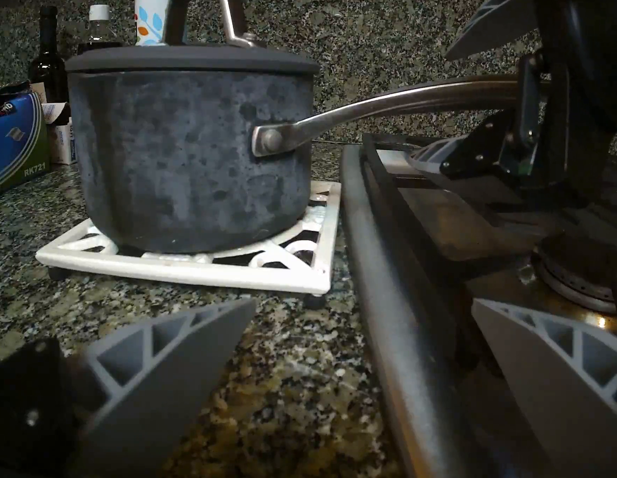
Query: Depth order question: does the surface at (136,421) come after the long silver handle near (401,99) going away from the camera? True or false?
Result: False
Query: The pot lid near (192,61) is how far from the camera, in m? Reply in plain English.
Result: The distance between the lens and the pot lid near (192,61) is 0.143 metres.
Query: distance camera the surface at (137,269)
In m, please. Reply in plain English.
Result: The surface at (137,269) is at a depth of 0.189 metres.
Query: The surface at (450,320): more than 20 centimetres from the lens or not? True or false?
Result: False
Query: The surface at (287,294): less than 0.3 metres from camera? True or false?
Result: True
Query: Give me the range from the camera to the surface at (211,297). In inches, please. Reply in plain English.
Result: The distance from the camera to the surface at (211,297) is 7.6 inches.
